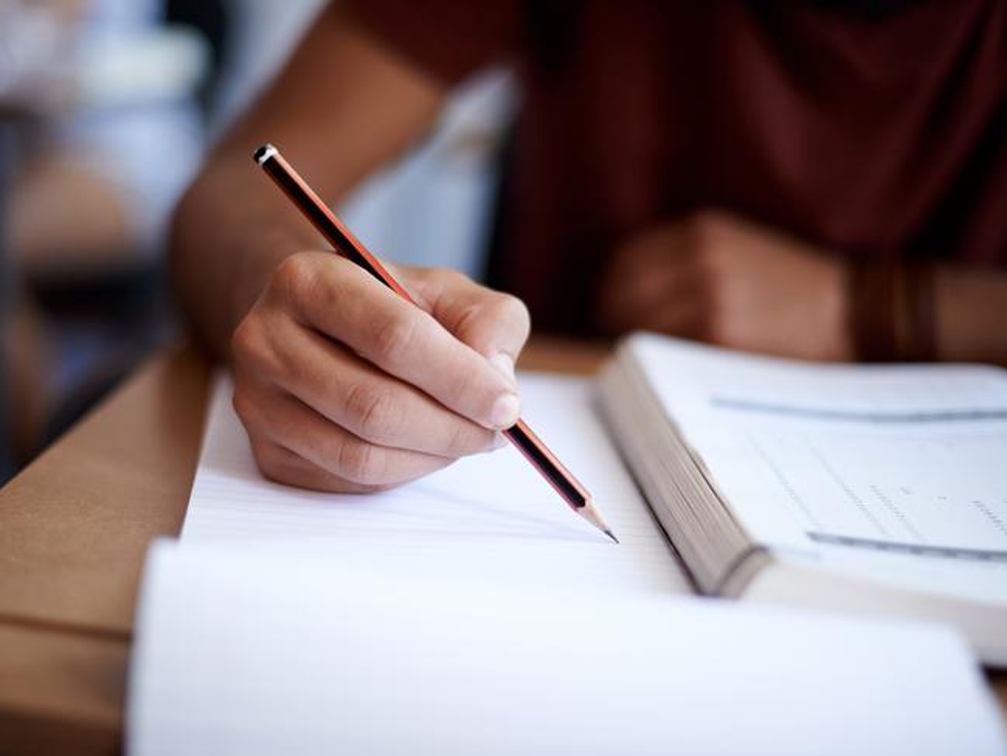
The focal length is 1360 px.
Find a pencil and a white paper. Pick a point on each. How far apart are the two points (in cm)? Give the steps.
Pencil: at (387, 278), depth ≈ 44.2 cm
White paper: at (453, 505), depth ≈ 44.6 cm
Gap across the image ≈ 7.7 cm
Depth gap = 44.6 − 44.2 = 0.4 cm
Straight-line distance = √(gap across the image² + depth gap²) = √(7.7² + 0.4²) = 7.7 cm
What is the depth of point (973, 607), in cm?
38.4
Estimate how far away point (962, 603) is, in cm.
38.4
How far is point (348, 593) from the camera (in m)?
0.35
